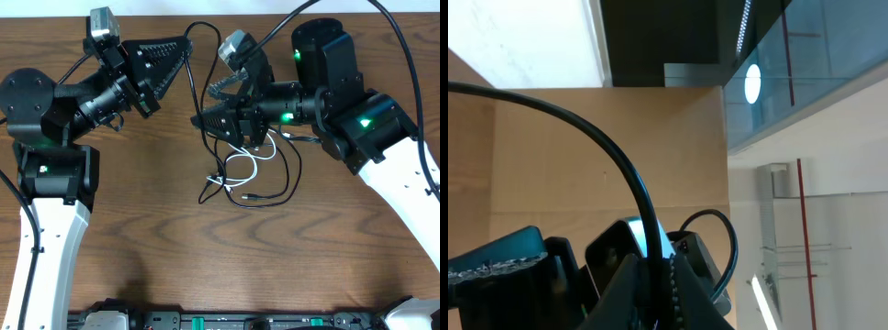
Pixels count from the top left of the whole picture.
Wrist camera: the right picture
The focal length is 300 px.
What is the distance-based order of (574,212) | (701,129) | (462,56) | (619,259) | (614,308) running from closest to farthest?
1. (614,308)
2. (619,259)
3. (462,56)
4. (574,212)
5. (701,129)

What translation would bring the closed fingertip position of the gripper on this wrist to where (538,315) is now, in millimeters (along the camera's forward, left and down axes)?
(62, 65, 48)

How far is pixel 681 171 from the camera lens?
1.01 m

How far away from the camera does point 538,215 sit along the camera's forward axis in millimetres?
943

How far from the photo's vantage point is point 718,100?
105.3 cm

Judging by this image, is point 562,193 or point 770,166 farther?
point 770,166

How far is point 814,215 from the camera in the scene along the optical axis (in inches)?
129.18

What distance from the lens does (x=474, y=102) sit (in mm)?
834

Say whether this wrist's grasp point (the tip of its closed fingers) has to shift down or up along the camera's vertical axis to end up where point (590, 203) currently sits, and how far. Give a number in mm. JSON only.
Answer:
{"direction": "down", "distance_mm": 93}

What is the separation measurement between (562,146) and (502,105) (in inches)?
9.80

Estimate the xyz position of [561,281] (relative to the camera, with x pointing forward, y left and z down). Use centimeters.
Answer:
(16.5, 6.0, 6.6)

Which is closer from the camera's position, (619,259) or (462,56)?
(619,259)

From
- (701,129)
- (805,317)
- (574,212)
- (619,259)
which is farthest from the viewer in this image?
(805,317)

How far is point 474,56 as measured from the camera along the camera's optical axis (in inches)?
30.31

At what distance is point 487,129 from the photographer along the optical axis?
909 mm

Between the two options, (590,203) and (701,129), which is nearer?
(590,203)

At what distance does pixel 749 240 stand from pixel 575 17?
3442 mm

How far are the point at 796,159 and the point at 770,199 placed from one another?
634 mm

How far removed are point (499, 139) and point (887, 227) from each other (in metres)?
2.99

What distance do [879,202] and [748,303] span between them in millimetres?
1826

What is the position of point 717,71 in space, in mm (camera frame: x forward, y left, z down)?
(1019, -169, -316)

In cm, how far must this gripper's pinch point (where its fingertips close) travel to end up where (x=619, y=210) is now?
89.7

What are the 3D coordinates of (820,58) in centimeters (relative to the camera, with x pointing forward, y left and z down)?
(139.1, -70.1, -48.7)

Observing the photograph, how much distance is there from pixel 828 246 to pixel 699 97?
115.41 inches

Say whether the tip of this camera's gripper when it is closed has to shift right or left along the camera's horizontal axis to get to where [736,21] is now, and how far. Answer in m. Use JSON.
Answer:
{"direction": "right", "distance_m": 0.181}

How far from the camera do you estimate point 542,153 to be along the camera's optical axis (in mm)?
968

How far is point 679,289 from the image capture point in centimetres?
7.0
